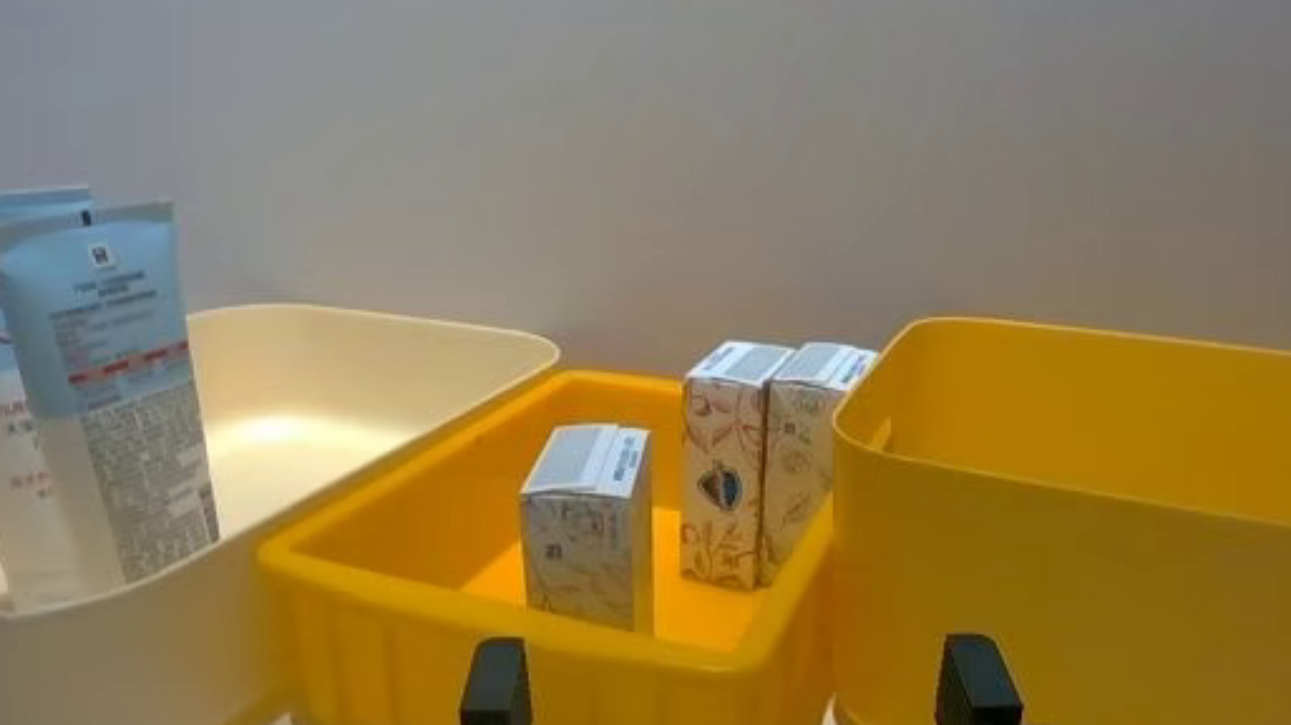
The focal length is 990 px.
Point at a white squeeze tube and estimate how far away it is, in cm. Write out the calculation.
Location: (86, 280)
Edge pixels: (34, 411), (195, 381)
Apparent span = √((195 − 34)² + (411 − 381)²) = 164 px
True span ≈ 5.6 cm
Distance from the camera = focal length × true span / apparent span = 990 × 5.6 / 164 = 33.8 cm
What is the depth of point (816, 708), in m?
0.37
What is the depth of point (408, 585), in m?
0.32
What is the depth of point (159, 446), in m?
0.36
